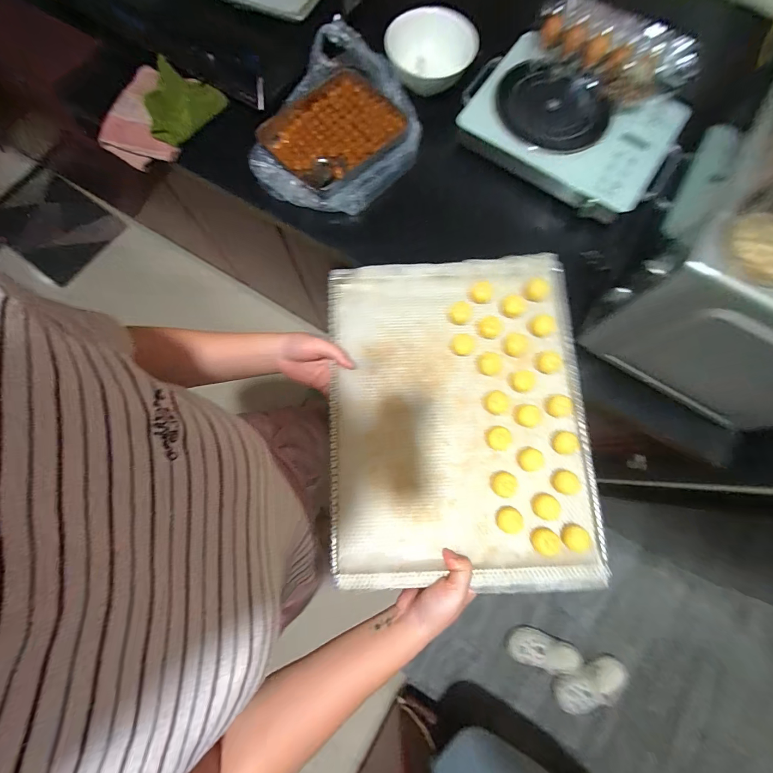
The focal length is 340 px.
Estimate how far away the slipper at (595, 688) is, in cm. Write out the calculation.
Opposite edges: (556, 702), (627, 670)
Physical size across the line of sight ~ 26.6 cm
Apparent size = sqrt((627 - 556)**2 + (702 - 670)**2) = 78 px
Distance from the camera = focal length * physical size / apparent size = 340 * 26.6 / 78 = 115.9 cm
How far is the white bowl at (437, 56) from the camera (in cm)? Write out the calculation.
Opposite edges: (383, 49), (479, 49)
Physical size across the line of sight ~ 19.9 cm
Apparent size = 479 - 383 = 96 px
Distance from the camera = focal length * physical size / apparent size = 340 * 19.9 / 96 = 70.5 cm
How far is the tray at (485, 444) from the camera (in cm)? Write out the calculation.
Opposite edges: (476, 259), (476, 592)
Physical size across the line of sight ~ 41.5 cm
Apparent size = 592 - 259 = 333 px
Distance from the camera = focal length * physical size / apparent size = 340 * 41.5 / 333 = 42.4 cm
